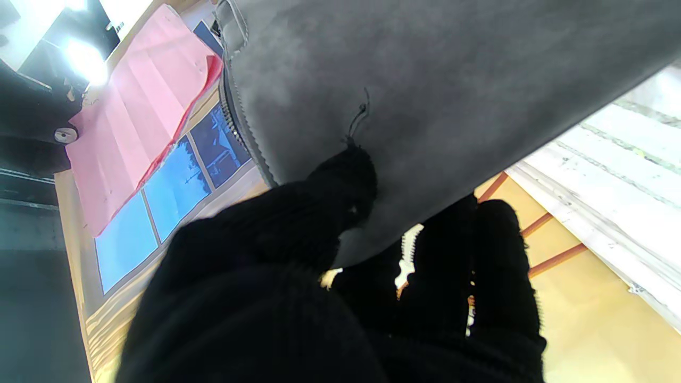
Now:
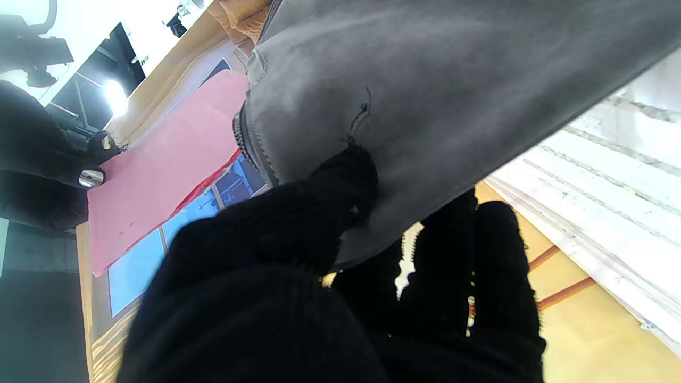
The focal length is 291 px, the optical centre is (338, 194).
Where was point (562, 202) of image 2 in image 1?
[561, 169]
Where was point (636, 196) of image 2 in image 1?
[645, 159]
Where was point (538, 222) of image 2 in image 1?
[533, 190]
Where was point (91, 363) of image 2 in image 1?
[87, 338]
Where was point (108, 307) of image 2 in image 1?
[99, 283]
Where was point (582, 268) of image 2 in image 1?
[574, 235]
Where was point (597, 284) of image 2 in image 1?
[588, 251]
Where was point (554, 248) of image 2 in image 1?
[548, 215]
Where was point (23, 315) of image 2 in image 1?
[16, 293]
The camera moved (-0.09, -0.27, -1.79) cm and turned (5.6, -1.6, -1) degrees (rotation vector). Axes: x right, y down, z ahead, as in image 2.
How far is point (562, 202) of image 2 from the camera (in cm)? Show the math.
Match in image 1: (561, 169)
Lens distortion: small
Without the rotation = (561, 169) rotated by (-5.6, 1.6, 1) degrees = (574, 201)
Parallax in x = 574 - 562 = 12 px
Pixels from centre = 574 - 338 = 236 px
Depth = (focal length × move right - pixels from centre × move ahead) / parallax = (291 × (-0.09) - 236 × (-1.79)) / 12 = (-26.19 - (-422.44)) / 12 = 396.25 / 12 = 33.0 cm
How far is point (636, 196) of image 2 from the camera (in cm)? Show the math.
Match in image 1: (645, 159)
Lens distortion: small
Without the rotation = (645, 159) rotated by (-5.6, 1.6, 1) degrees = (661, 193)
Parallax in x = 661 - 636 = 25 px
Pixels from centre = 661 - 338 = 323 px
Depth = (focal length × move right - pixels from centre × move ahead) / parallax = (291 × (-0.09) - 323 × (-1.79)) / 25 = (-26.19 - (-578.17)) / 25 = 551.98 / 25 = 22.1 cm
